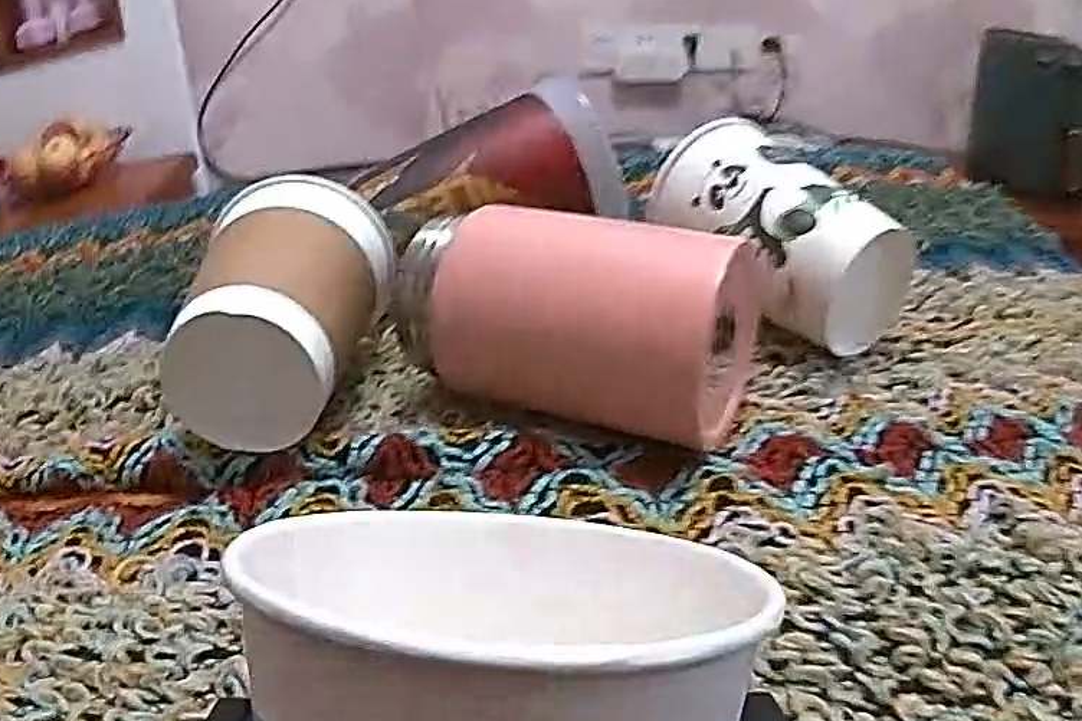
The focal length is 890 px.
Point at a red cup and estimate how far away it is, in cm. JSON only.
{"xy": [515, 159], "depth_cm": 32.8}
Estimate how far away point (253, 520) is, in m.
0.253
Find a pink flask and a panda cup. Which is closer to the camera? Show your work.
Pink flask: pixel (602, 324), depth ≈ 24.2 cm
Panda cup: pixel (774, 245), depth ≈ 28.6 cm
Comparison: 24.2 < 28.6
Answer: pink flask
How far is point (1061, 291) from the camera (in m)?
0.336
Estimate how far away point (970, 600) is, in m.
0.200
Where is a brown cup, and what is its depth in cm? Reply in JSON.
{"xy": [271, 317], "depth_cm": 24.2}
